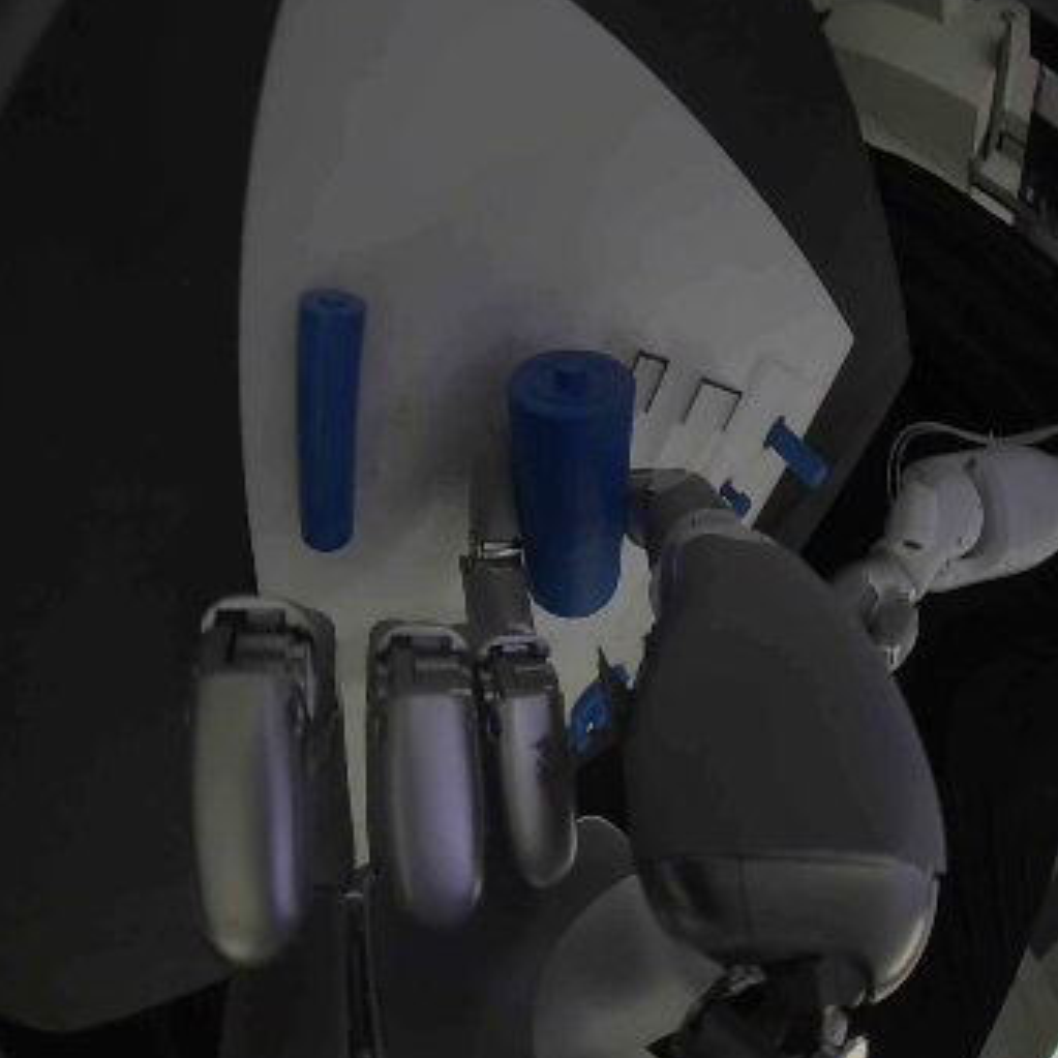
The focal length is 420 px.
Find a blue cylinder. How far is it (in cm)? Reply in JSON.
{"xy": [330, 327], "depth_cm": 6.8}
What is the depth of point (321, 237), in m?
0.067
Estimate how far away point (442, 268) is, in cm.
8.8
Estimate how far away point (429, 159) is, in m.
0.071
